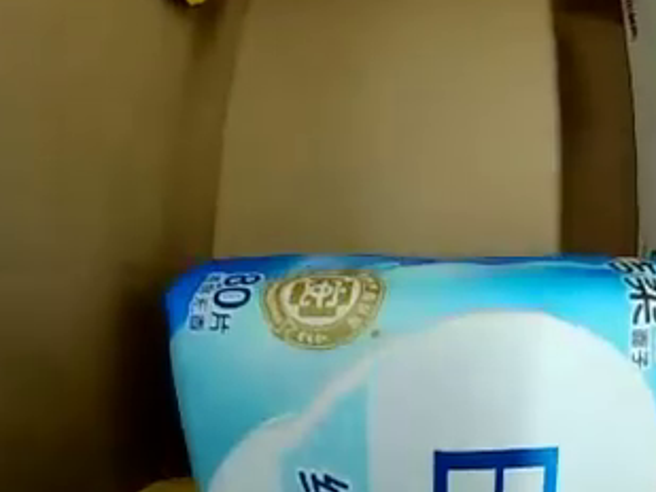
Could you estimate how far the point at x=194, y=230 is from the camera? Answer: Looks like 0.11 m.
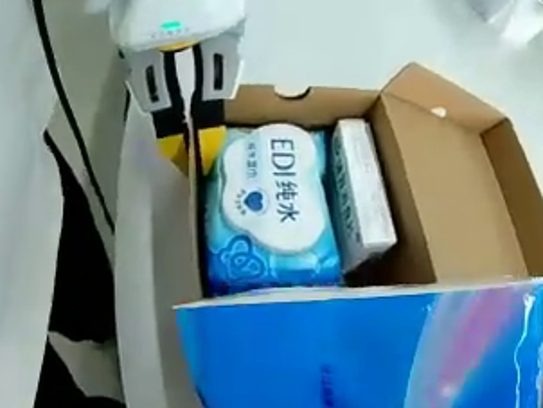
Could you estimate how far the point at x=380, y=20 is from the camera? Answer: Looks like 0.54 m.
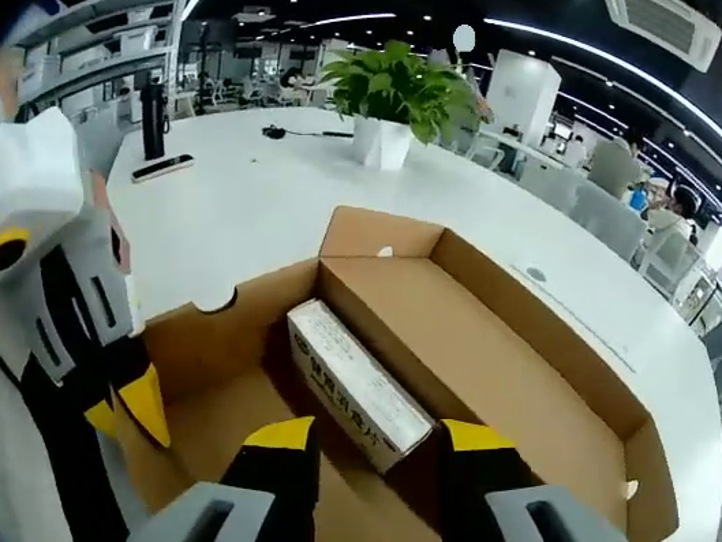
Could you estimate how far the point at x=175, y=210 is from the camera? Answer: Looks like 0.42 m.
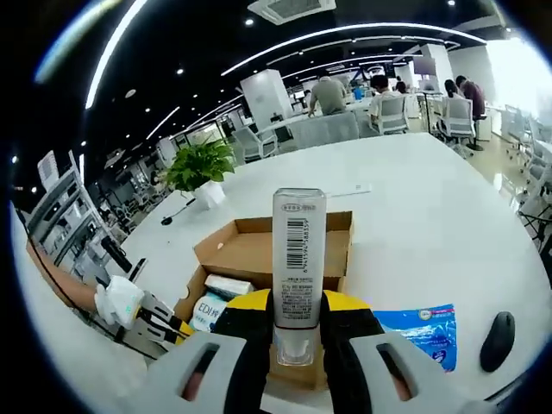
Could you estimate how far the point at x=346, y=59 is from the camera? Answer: Looks like 3.95 m.
